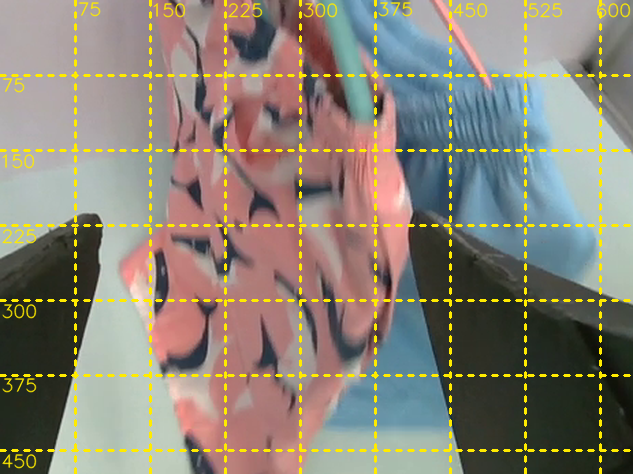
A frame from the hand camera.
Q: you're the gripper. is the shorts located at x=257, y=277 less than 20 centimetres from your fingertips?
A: no
